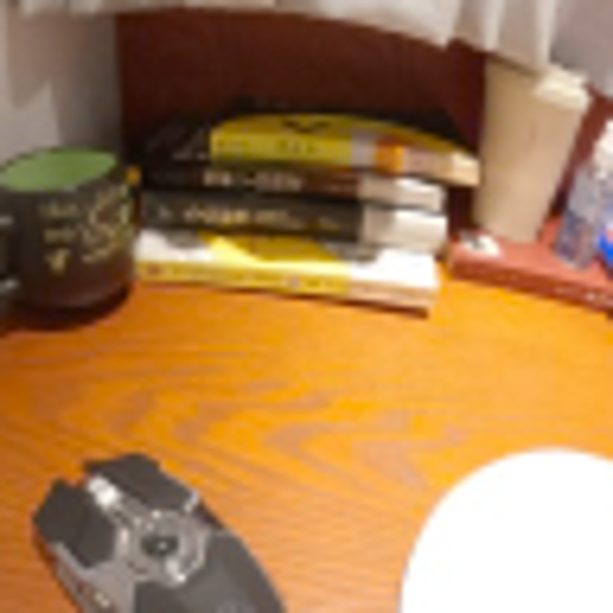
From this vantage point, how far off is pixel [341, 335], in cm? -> Roughly 36.8 centimeters from the viewpoint.
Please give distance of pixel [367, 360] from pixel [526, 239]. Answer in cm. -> Just about 23.2 centimeters.
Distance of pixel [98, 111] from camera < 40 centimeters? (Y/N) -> N
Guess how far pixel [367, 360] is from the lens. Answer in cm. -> I'd estimate 34.9 centimeters.
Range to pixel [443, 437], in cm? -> Looks like 30.3 centimeters.
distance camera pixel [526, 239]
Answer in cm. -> 48.0 centimeters from the camera.
